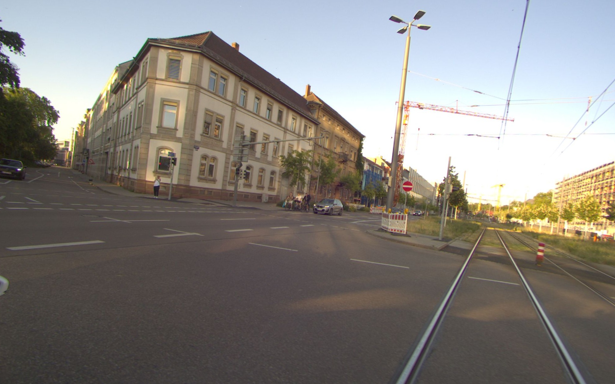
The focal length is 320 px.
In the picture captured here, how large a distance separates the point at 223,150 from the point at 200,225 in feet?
64.9

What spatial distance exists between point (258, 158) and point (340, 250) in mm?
28076

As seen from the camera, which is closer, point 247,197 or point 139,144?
point 139,144

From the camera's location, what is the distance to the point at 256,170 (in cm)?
3628

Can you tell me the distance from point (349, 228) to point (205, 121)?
678 inches

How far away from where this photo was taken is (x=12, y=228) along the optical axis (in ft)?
24.8

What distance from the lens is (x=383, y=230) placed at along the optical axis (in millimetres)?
19110

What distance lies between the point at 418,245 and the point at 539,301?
6.61 m

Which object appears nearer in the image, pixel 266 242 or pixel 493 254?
pixel 266 242

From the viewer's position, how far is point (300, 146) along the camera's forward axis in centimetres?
4460

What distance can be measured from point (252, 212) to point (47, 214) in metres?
14.3

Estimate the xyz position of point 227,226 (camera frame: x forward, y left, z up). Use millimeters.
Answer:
(12607, 3144, -1339)

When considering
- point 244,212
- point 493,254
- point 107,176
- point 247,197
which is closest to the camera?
point 493,254

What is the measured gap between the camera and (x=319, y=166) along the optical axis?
1755 inches

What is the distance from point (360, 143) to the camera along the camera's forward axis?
219 ft

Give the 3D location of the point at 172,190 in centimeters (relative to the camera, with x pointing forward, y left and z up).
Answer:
(2701, 1137, 13)

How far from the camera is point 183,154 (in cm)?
2704

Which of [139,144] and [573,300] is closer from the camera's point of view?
[573,300]

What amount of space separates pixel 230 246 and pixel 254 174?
2804 cm

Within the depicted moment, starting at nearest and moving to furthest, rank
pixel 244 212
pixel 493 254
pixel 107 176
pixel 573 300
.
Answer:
1. pixel 573 300
2. pixel 493 254
3. pixel 244 212
4. pixel 107 176

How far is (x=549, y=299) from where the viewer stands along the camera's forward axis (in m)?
6.65

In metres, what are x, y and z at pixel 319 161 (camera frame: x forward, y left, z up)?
(43.59, -1.68, 4.03)

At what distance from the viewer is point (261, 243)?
950 cm
